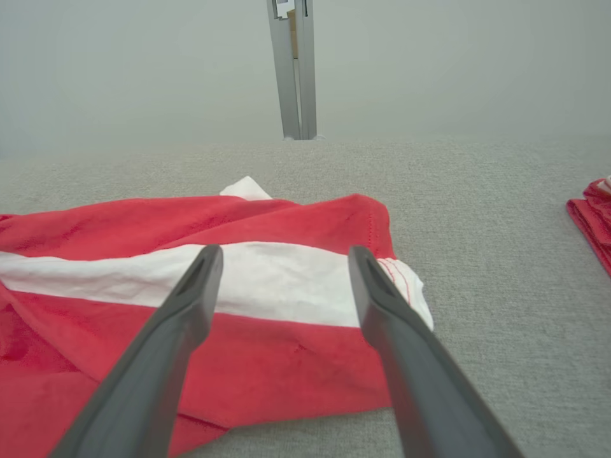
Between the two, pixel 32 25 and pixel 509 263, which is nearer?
pixel 509 263

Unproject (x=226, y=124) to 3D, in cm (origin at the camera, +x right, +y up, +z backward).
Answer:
(-18.4, 24.1, -71.0)

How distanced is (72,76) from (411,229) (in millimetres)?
834

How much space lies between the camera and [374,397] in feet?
0.50

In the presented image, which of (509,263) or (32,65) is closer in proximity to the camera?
(509,263)

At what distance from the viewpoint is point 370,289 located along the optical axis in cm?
9.1

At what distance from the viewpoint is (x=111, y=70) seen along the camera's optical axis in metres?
0.65

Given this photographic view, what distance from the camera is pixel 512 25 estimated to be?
1.775ft

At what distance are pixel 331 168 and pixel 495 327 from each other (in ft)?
0.66

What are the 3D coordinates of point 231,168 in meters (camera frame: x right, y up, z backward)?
(-0.084, 0.068, -0.347)

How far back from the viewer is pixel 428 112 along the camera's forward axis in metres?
0.65

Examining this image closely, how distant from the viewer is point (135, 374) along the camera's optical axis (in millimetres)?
60

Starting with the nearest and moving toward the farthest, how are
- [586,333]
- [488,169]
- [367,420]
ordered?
1. [367,420]
2. [586,333]
3. [488,169]

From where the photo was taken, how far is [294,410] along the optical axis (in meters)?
0.15

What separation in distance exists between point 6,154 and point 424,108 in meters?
1.16

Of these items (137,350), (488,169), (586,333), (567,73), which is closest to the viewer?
(137,350)

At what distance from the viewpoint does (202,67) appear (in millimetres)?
630

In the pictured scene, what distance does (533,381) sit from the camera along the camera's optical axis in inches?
6.57

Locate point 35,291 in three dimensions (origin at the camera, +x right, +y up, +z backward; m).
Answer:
(-0.166, -0.038, -0.174)

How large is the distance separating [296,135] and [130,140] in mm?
433

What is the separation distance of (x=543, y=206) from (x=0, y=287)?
394 mm

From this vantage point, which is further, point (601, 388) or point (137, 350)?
point (601, 388)

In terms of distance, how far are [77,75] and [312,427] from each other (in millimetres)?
870
